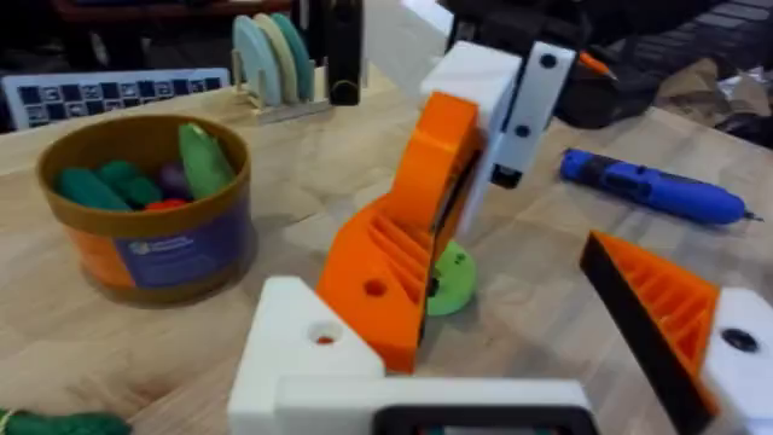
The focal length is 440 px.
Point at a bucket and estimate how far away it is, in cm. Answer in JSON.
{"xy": [162, 255], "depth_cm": 29.6}
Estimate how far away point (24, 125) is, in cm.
129.8
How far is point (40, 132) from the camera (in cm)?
50.4
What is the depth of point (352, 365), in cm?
14.7
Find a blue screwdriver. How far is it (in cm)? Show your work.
Location: (678, 195)
Opposite edges: (562, 162), (761, 219)
Span in the image = sqrt((761 - 562)^2 + (219 - 162)^2) = 207 px
Real span ≈ 25.7 cm
Distance from the camera = focal length * real span / span in the image = 440 * 25.7 / 207 = 54.6 cm
